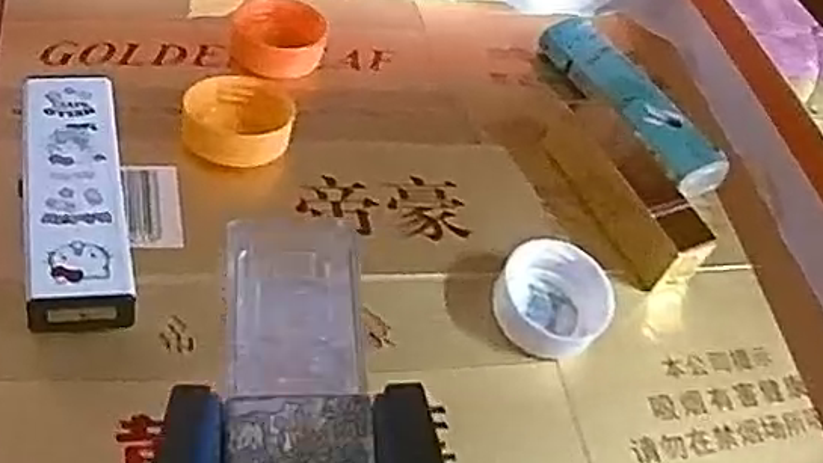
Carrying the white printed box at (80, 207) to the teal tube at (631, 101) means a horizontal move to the right in the frame.
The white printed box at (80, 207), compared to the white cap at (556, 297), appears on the left side in the image.
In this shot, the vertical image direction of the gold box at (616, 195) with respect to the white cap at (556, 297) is up.
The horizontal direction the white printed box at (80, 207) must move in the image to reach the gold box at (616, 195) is right.
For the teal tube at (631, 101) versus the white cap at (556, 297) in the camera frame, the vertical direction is up.
